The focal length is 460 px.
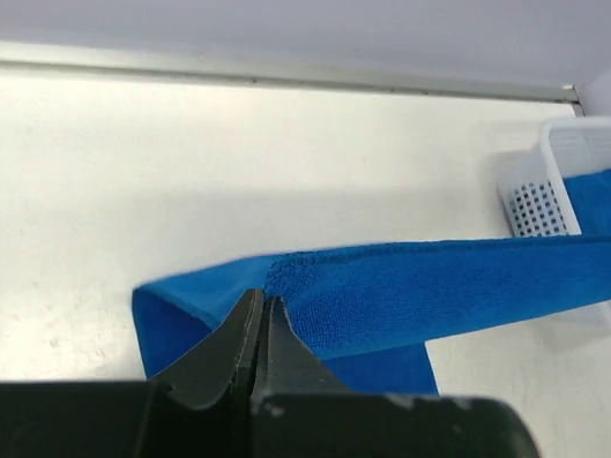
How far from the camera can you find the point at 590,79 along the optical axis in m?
0.808

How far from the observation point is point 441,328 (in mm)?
231

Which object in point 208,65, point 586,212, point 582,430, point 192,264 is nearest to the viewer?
point 192,264

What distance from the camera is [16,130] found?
0.390 meters

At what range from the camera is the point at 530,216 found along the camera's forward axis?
575mm

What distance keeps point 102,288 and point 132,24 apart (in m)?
0.261

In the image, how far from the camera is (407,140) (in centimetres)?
59.2

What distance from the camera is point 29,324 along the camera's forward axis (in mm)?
345

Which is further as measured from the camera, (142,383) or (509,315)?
(509,315)

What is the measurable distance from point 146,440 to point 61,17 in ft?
1.596

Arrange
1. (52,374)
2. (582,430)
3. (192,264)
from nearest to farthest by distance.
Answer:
(52,374), (192,264), (582,430)

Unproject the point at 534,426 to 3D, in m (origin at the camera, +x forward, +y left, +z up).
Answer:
(0.533, -0.268, -0.232)

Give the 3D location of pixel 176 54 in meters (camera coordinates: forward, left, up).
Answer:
(0.491, 0.140, 0.188)

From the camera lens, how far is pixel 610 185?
0.714 metres

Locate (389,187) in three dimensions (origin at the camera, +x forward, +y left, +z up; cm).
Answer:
(55.4, -10.0, 4.9)

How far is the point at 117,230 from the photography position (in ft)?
1.311

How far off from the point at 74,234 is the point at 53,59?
18.0 centimetres

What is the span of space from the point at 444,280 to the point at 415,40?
447 mm

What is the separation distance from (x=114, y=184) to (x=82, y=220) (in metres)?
0.046

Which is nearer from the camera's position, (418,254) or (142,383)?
(142,383)

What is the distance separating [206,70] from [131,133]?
0.405 ft

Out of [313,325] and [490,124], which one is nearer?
[313,325]

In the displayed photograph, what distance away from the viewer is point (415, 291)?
0.214 meters
